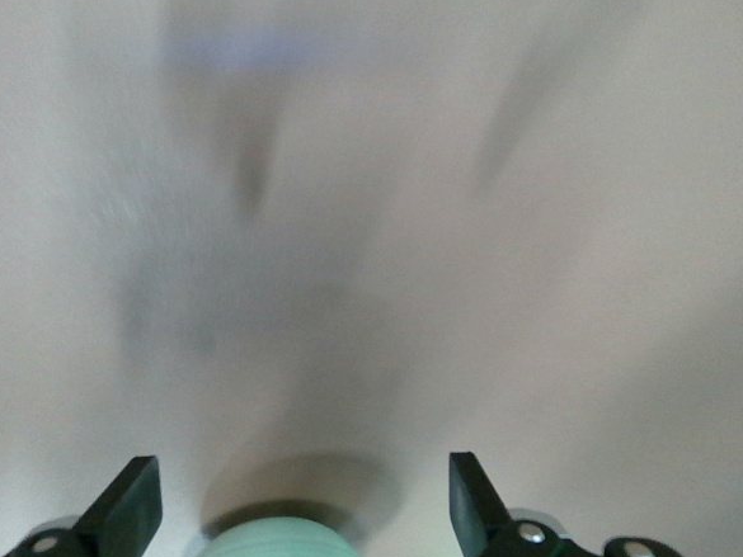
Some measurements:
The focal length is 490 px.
Which way and how far, horizontally and vertically, to line the fingers up with the pale green bowl at 267,551?
Answer: Left 1.0 inches / down 3.5 inches
If we only count the gripper's forward direction, how far is the pale green bowl at 267,551 from the fingertips?
Answer: Approx. 3.0 inches
